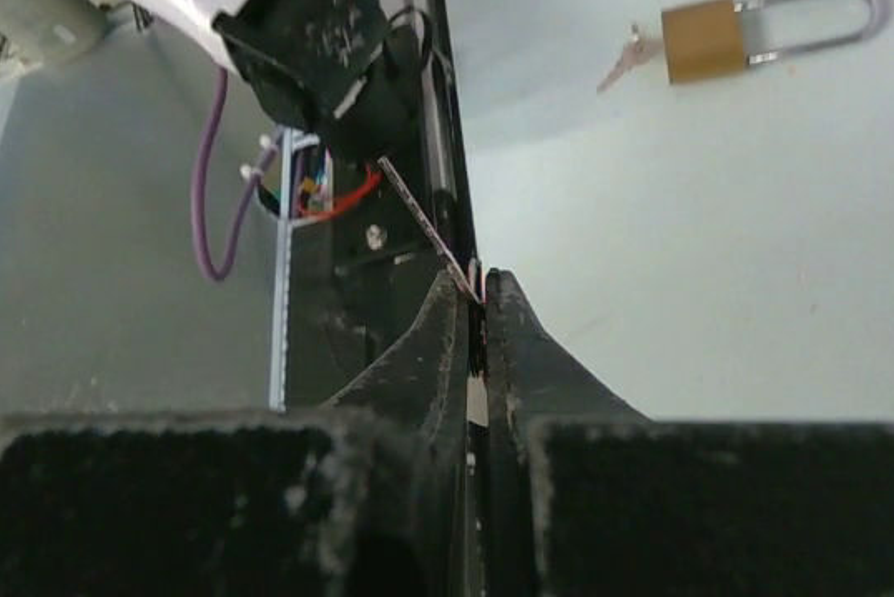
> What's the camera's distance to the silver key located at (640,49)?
0.472 metres
